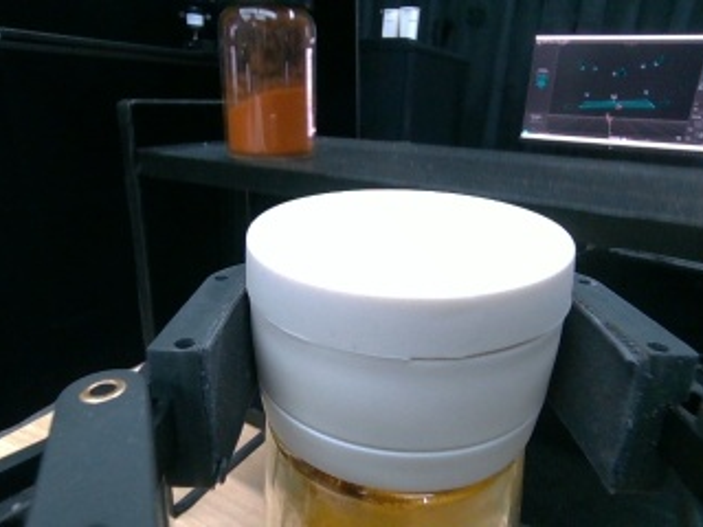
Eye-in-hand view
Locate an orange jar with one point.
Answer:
(x=266, y=77)
